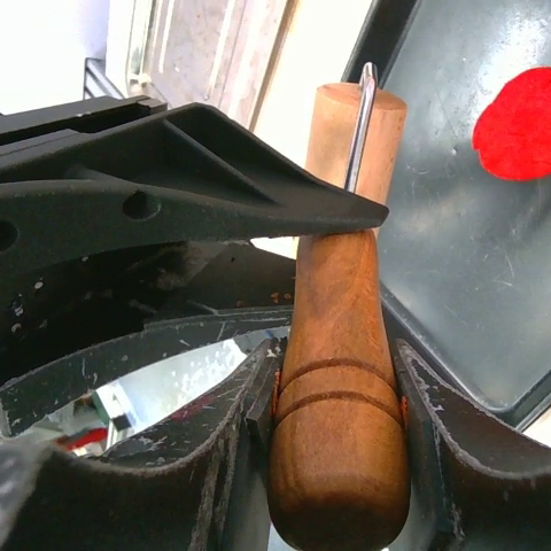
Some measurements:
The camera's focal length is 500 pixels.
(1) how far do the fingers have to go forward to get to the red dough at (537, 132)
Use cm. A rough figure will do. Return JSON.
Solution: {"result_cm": 15}
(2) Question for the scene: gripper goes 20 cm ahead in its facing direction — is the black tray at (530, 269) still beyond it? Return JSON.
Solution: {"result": false}
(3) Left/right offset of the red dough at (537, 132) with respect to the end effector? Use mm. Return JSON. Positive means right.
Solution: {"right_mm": 106}
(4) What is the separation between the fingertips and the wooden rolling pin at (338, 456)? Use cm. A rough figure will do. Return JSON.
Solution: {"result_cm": 5}
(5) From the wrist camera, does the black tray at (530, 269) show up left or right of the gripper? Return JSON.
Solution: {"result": "right"}
